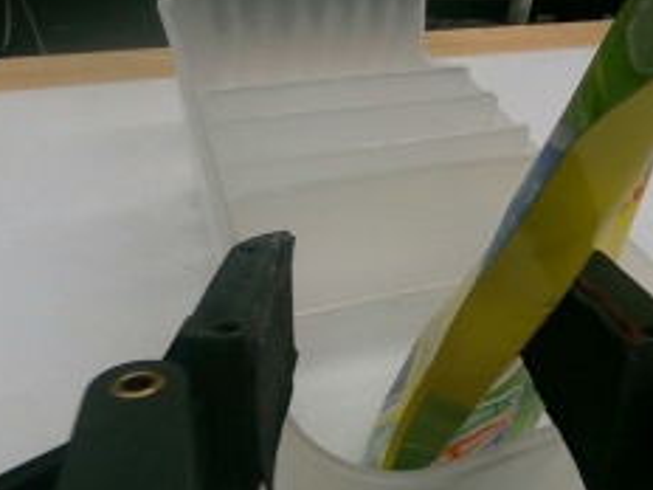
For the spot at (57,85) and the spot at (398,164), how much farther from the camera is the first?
Roughly 180 millimetres
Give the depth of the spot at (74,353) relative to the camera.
Roughly 230 millimetres
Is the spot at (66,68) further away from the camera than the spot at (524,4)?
No
